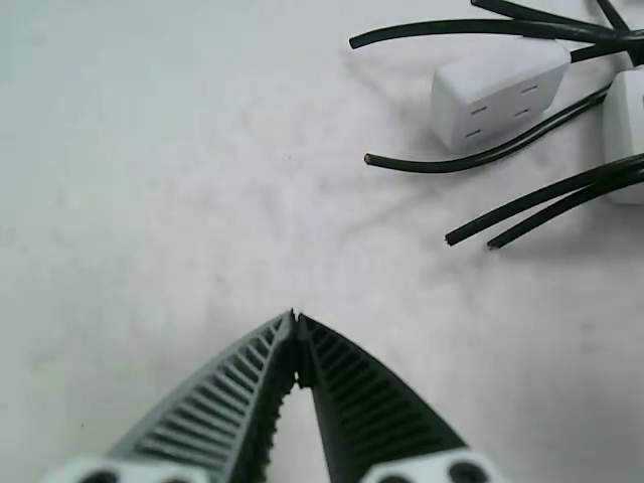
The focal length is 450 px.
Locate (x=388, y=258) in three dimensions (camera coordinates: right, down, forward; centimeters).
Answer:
(2.6, 0.6, 17.5)

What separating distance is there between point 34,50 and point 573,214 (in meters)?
0.303

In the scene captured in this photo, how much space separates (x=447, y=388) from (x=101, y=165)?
0.614 feet

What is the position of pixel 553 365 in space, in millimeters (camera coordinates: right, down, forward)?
(76, 40, 149)

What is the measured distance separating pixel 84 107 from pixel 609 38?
0.815 feet

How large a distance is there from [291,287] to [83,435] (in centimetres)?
9.4

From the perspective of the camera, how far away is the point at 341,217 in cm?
18.7

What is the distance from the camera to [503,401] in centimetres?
14.8

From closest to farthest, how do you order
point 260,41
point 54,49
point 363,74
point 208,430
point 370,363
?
point 208,430 → point 370,363 → point 363,74 → point 260,41 → point 54,49

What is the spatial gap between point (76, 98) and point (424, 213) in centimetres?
19.7

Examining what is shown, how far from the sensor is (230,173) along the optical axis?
20.6 centimetres

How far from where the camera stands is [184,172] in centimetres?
21.2

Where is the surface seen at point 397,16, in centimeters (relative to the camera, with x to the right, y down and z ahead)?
(3.7, -11.2, 22.7)

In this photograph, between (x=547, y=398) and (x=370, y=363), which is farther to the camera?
(x=547, y=398)

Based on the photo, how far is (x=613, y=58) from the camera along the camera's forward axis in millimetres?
192

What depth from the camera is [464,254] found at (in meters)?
0.170

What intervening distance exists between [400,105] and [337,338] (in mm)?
127

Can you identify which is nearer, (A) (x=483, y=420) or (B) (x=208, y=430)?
(B) (x=208, y=430)

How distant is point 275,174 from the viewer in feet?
0.662

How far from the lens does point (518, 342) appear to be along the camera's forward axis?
0.505ft

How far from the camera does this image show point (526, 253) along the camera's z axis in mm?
166

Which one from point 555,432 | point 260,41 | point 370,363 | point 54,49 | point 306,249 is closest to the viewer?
point 370,363
